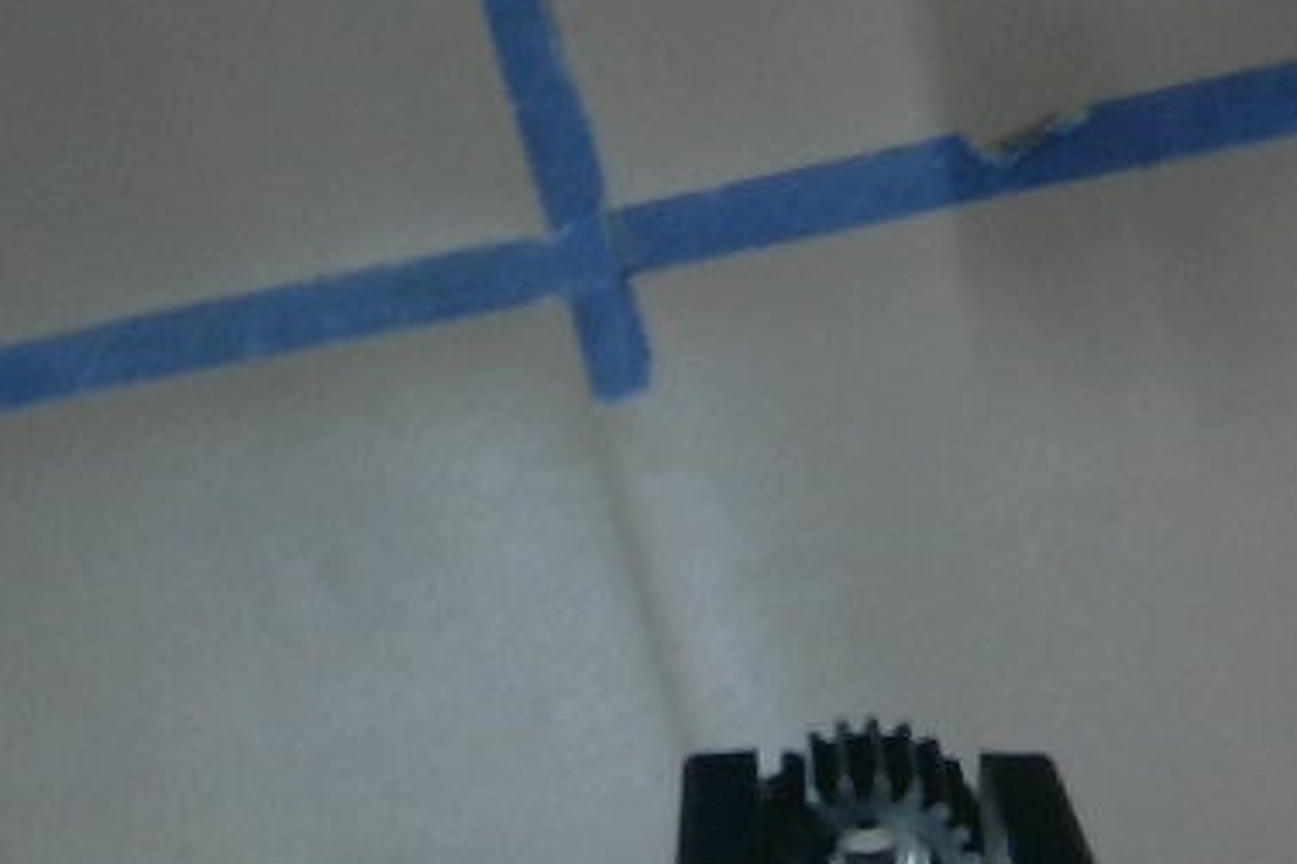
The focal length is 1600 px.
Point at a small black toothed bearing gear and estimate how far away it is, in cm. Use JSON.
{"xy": [875, 814], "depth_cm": 14.6}
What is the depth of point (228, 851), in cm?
25.8
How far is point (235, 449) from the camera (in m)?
0.238
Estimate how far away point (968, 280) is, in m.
0.221
